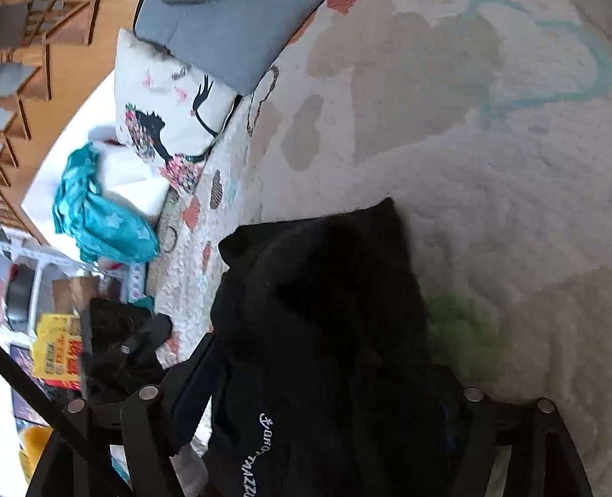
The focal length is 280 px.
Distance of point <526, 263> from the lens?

approximately 6.9cm

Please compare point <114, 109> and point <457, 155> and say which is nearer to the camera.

point <457, 155>

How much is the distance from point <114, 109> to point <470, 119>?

approximately 95.4cm

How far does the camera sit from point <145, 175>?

approximately 72.5cm

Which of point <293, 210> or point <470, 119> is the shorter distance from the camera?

point <470, 119>

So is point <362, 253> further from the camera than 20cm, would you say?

no

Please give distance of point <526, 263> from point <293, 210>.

approximately 16.1cm

